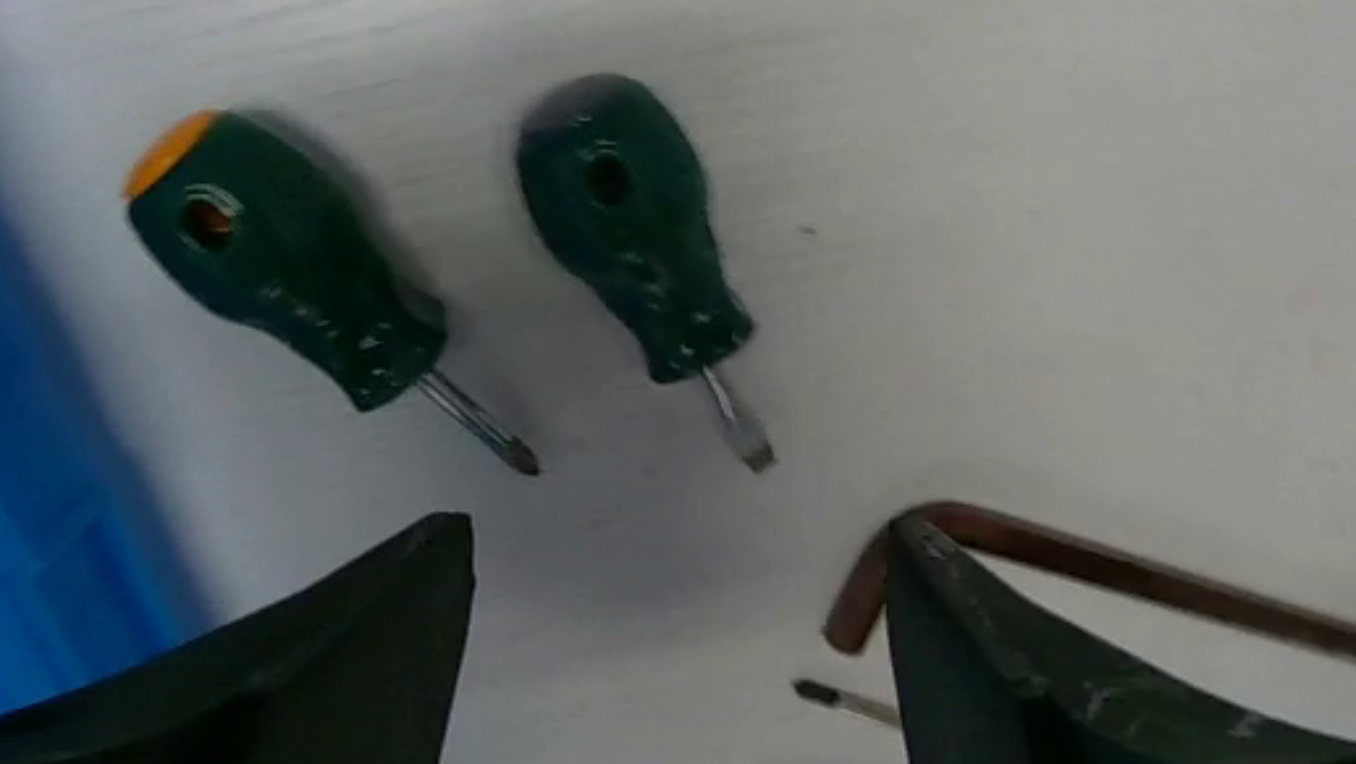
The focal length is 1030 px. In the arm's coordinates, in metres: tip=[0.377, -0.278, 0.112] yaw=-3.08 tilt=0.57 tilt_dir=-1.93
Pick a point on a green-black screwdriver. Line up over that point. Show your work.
Green-black screwdriver: at (612, 177)
Spot straight below the gripper: (591, 359)
Offset right in the image: about 0.002 m
Offset up in the image: about 0.044 m
Image right, in the arm's axes = (cos(yaw), sin(yaw)) = (cos(-3.08), sin(-3.08)) = (-0.998, -0.062)
Image up, in the arm's axes = (-sin(yaw), cos(yaw)) = (0.062, -0.998)
Move = offset right * image right + offset up * image up = 0.002 * (-0.998, -0.062) + 0.044 * (0.062, -0.998) = (0.001, -0.044) m
Target = tip + move = (0.377, -0.278) + (0.001, -0.044) = (0.378, -0.322) m
Distance to move = sqrt(0.001^2 + (-0.044)^2) = 0.044 m
Lined up before the move (within 0.02 m)? 0.044 >= 0.02, so no
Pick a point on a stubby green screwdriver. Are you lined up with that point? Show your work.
Stubby green screwdriver: at (239, 216)
Spot straight below the gripper: (591, 359)
Offset right in the image: about -0.063 m
Offset up in the image: about 0.039 m
Image right, in the arm's axes = (cos(yaw), sin(yaw)) = (cos(-3.08), sin(-3.08)) = (-0.998, -0.062)
Image up, in the arm's axes = (-sin(yaw), cos(yaw)) = (0.062, -0.998)
Move = offset right * image right + offset up * image up = -0.063 * (-0.998, -0.062) + 0.039 * (0.062, -0.998) = (0.065, -0.035) m
Target = tip + move = (0.377, -0.278) + (0.065, -0.035) = (0.442, -0.313) m
Distance to move = sqrt(0.065^2 + (-0.035)^2) = 0.074 m
Lined up (within 0.02 m)? 0.074 >= 0.02, so no
